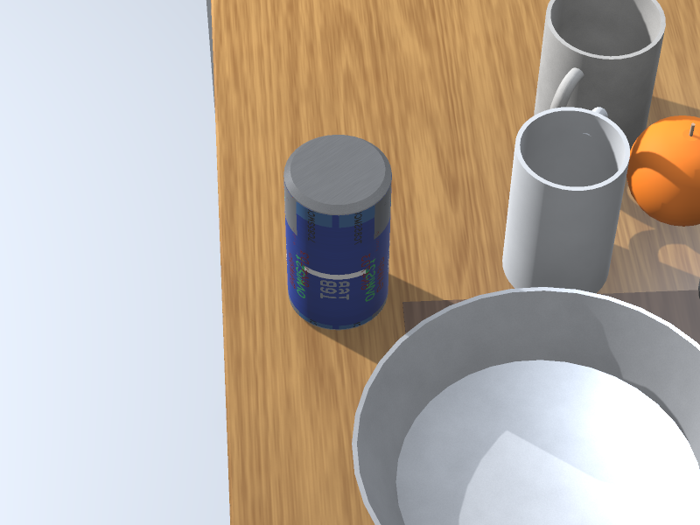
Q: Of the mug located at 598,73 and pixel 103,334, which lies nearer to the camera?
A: the mug located at 598,73
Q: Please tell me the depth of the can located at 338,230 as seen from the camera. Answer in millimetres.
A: around 1074 mm
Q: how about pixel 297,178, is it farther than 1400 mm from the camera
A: no
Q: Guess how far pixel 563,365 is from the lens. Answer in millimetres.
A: around 1132 mm
